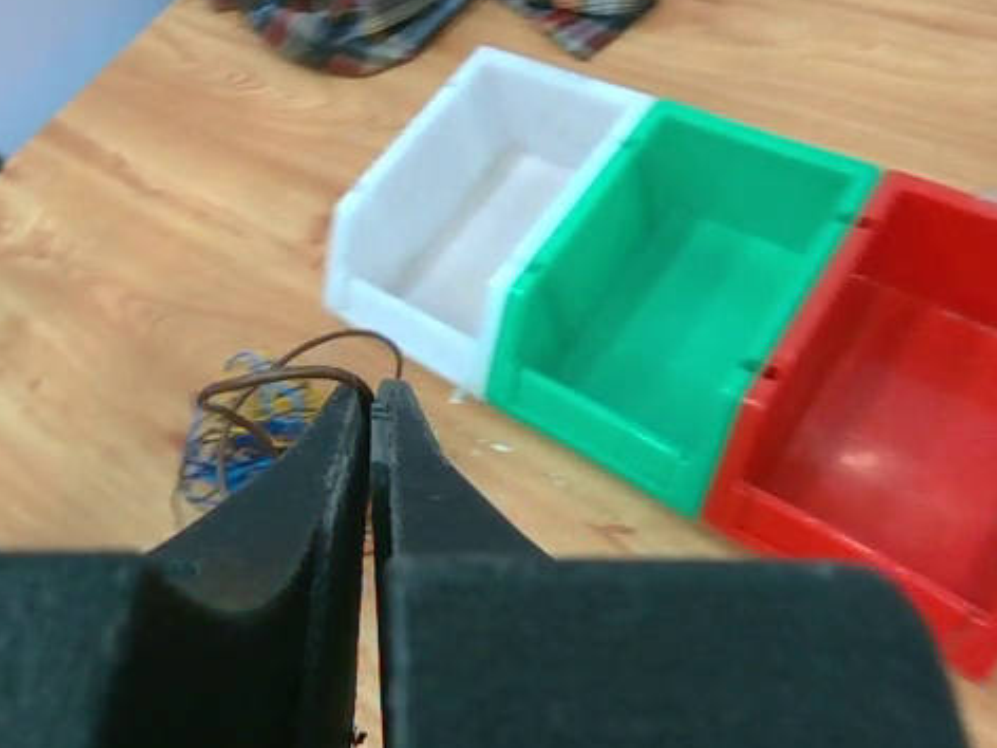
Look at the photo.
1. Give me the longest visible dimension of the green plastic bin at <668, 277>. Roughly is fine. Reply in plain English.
Approximately 0.18 m.
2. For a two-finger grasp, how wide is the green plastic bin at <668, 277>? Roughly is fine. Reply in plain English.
0.12 m wide.
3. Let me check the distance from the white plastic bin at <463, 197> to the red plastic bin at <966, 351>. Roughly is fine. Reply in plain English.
About 0.29 m apart.
